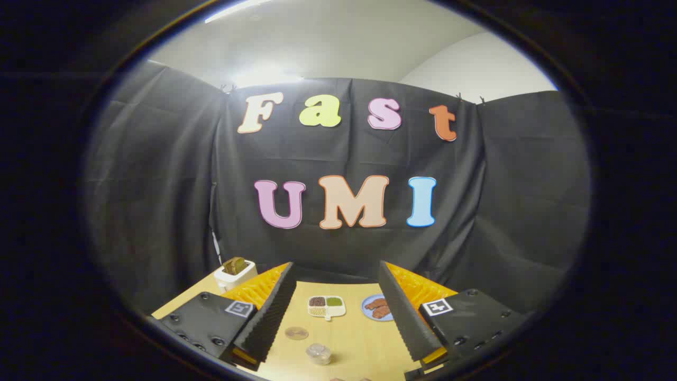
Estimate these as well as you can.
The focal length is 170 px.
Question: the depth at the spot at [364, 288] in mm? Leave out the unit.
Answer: 772

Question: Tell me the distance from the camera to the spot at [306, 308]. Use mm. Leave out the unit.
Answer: 588

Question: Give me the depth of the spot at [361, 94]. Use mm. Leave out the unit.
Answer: 859

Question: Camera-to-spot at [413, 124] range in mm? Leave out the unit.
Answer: 851

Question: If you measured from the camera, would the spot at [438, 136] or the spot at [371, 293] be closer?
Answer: spot at [371, 293]

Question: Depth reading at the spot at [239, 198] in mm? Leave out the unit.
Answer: 894

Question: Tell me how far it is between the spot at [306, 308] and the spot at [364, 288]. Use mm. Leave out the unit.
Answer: 325

